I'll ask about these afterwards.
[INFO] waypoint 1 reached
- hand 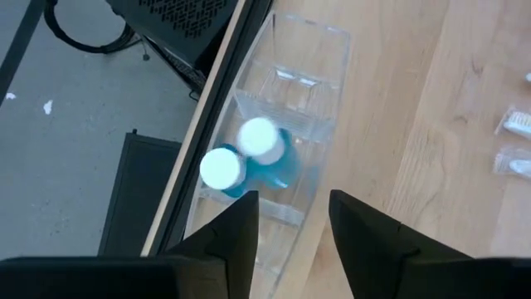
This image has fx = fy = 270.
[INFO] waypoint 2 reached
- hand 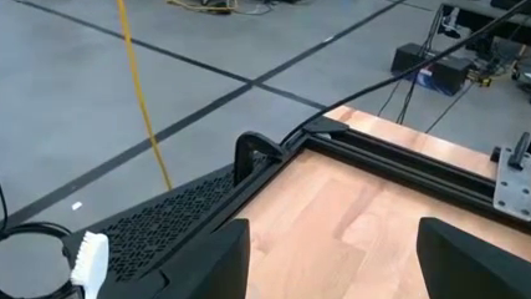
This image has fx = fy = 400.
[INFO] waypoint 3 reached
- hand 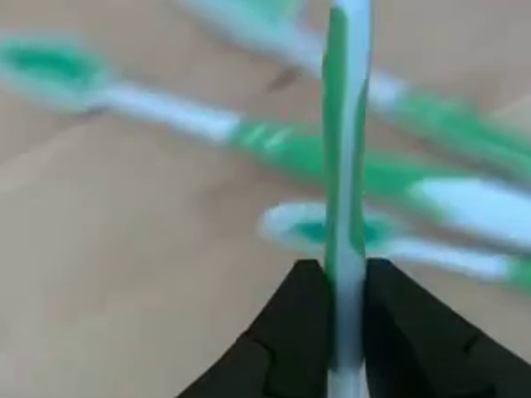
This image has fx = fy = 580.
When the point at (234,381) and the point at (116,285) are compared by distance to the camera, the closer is the point at (234,381).
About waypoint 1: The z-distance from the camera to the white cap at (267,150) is 14.6 cm.
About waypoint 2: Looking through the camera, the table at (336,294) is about 40.5 cm away.
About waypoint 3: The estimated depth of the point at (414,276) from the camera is 15.2 cm.
